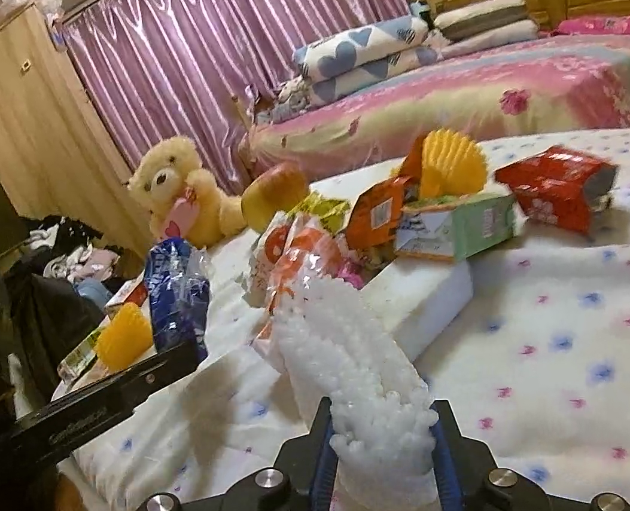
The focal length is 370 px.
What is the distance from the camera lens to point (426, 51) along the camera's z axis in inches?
59.50

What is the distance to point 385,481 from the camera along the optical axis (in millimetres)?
91

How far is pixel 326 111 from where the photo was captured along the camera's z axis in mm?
1332

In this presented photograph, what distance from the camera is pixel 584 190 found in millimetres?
169

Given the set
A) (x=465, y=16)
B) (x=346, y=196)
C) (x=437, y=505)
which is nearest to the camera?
(x=437, y=505)

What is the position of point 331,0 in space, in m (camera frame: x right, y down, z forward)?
(0.017, -1.943, 2.298)

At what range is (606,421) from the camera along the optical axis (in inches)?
3.68

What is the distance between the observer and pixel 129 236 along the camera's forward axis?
1.49 metres

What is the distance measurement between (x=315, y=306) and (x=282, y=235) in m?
0.10

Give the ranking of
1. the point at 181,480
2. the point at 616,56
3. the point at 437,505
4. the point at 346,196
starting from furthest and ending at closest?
the point at 616,56
the point at 346,196
the point at 181,480
the point at 437,505

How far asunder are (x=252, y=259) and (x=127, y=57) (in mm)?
2288

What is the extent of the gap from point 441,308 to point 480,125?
559 millimetres

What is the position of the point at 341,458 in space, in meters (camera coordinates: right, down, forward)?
(0.006, 0.059, 0.096)

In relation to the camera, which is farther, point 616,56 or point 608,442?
point 616,56

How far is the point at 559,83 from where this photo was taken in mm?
499

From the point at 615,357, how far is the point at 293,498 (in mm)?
139

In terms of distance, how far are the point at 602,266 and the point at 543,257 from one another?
0.119 feet

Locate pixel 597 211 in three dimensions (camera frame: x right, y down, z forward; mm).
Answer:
(174, -36, 181)

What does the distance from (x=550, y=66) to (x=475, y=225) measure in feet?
2.23

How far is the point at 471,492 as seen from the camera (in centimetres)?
6.1

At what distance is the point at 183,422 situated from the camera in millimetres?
222

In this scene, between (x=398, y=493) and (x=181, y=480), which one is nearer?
(x=398, y=493)

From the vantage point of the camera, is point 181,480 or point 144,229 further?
point 144,229
